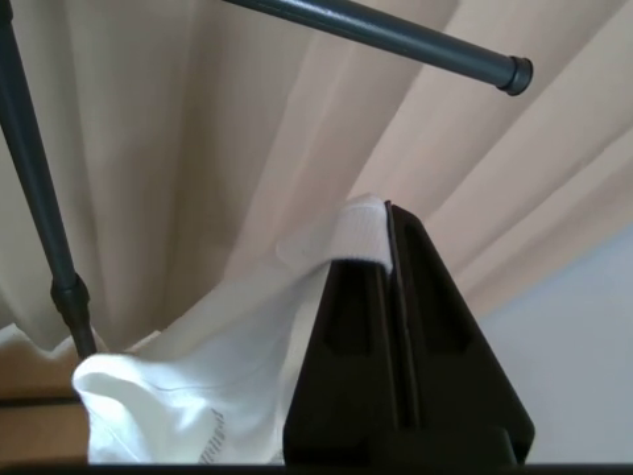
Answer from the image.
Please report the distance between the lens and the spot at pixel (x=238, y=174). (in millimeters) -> 675 millimeters.
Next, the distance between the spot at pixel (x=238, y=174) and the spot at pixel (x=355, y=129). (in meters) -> 0.201 meters.
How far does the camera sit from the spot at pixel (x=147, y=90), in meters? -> 0.519 meters.
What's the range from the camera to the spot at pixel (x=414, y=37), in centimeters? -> 23.1 centimeters.
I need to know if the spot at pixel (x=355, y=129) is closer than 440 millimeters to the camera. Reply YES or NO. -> NO.
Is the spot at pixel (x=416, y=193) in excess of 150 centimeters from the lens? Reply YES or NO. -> NO.
